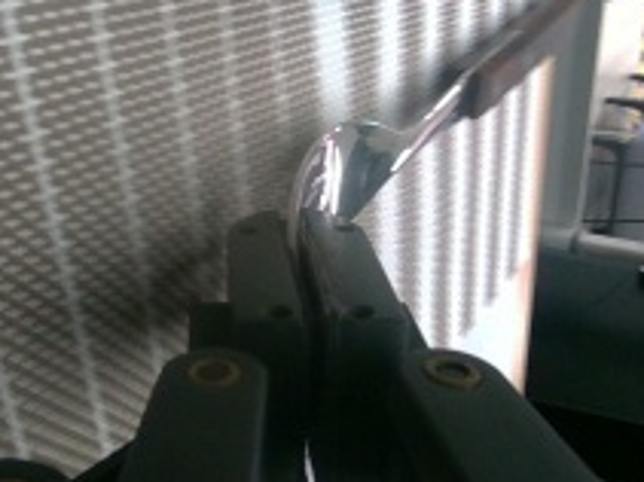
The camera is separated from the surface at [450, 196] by 7.6 inches.
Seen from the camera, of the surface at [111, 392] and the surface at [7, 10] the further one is the surface at [111, 392].
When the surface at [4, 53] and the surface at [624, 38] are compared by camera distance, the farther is the surface at [624, 38].
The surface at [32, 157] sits 2.9 inches from the camera.
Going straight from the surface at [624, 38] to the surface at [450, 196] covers 108.8 inches.
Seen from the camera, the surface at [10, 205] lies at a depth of 2.9 inches.
